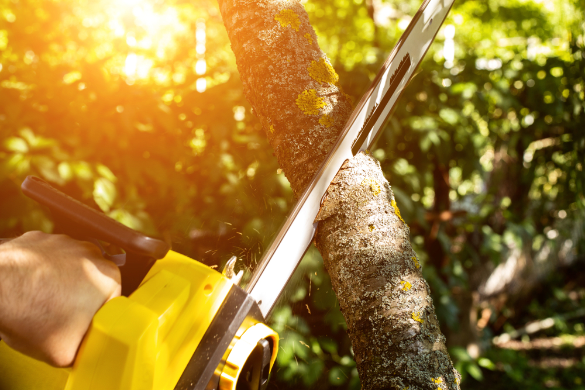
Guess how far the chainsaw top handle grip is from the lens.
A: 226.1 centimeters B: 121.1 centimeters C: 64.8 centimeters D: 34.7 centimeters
D: 34.7 centimeters
